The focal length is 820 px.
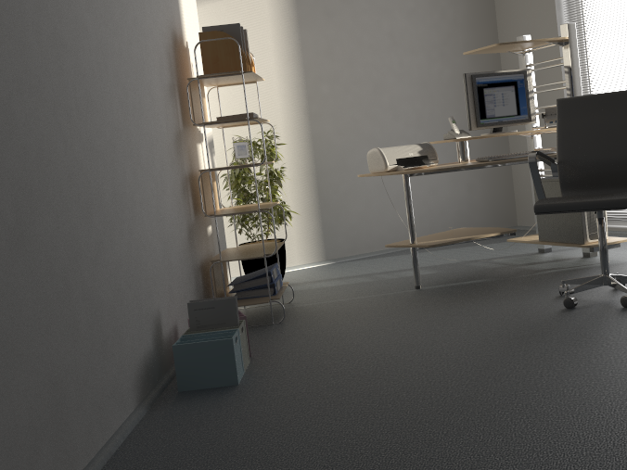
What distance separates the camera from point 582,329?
3555 mm

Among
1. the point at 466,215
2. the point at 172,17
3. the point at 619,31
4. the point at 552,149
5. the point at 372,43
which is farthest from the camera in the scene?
the point at 466,215

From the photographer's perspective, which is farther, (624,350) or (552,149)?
(552,149)

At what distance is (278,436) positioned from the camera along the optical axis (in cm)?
272

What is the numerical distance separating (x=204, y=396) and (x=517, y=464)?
4.79 feet

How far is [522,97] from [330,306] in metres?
1.95

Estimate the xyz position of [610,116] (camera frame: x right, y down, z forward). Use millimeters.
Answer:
(1560, -622, 4196)

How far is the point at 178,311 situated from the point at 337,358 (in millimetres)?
847

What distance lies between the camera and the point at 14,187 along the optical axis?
7.51 ft

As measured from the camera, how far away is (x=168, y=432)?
292 cm

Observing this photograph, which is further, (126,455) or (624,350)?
(624,350)

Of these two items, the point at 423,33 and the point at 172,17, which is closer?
the point at 172,17

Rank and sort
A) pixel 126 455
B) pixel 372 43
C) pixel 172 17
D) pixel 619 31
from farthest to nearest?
pixel 372 43
pixel 619 31
pixel 172 17
pixel 126 455

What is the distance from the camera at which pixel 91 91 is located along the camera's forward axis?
9.93ft

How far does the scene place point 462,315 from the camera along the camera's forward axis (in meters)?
4.14

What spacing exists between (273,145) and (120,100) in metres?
3.12

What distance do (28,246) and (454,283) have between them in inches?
127

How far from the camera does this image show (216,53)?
4.58 m

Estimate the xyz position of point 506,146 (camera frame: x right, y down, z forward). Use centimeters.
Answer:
(176, -81, 736)

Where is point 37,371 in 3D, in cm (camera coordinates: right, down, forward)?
(-75, 37, 232)

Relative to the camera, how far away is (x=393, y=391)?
303 centimetres

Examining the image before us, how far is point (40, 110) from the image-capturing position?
253cm

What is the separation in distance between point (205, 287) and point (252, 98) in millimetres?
2169
